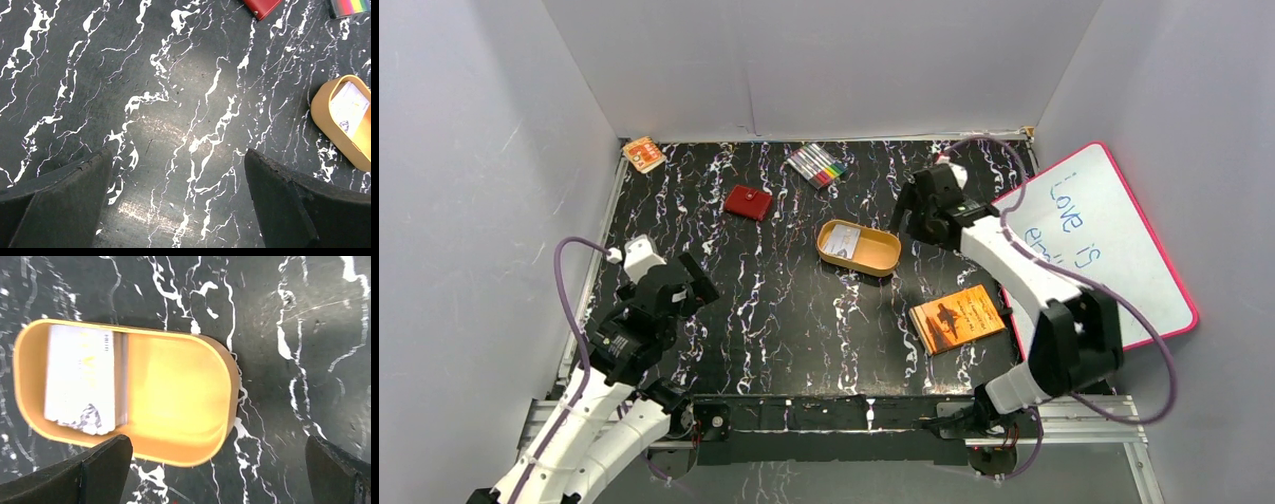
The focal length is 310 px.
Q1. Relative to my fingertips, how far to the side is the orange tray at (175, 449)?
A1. I'd say 4.1 centimetres to the left.

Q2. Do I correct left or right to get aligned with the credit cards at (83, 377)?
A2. From what I can see, left.

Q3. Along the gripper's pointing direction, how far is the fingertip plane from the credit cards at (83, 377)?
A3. 10.6 centimetres.

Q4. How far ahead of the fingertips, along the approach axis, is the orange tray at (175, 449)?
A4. Still 6.2 centimetres.

